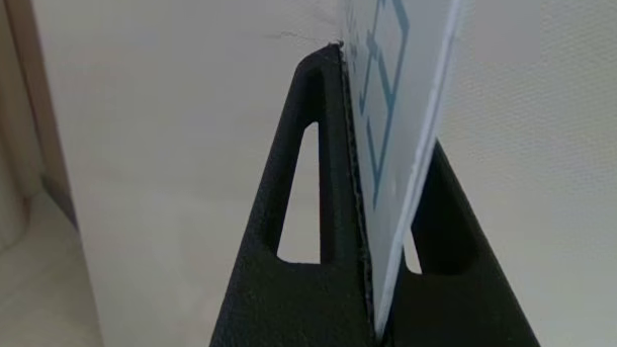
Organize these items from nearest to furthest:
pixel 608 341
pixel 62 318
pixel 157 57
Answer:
pixel 608 341
pixel 157 57
pixel 62 318

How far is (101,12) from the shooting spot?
0.270 metres

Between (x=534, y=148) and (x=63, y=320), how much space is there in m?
0.927

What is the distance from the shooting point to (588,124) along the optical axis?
16.4 centimetres

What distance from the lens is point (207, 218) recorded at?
1.078 feet

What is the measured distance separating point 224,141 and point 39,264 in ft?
2.782

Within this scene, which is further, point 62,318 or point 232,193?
point 62,318

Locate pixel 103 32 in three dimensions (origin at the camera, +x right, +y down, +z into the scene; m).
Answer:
(-0.093, -0.063, 0.281)

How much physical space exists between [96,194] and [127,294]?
0.135 metres

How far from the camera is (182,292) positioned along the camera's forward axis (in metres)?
0.433

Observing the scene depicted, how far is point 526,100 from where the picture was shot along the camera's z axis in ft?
0.561

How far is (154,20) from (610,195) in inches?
6.68

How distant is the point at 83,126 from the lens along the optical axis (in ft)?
1.211

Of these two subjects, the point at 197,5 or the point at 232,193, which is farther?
the point at 232,193

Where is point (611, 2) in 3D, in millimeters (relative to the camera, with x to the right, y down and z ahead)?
(69, -39, 145)

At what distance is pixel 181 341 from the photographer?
1.695 ft

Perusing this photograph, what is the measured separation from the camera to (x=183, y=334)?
49.9 centimetres
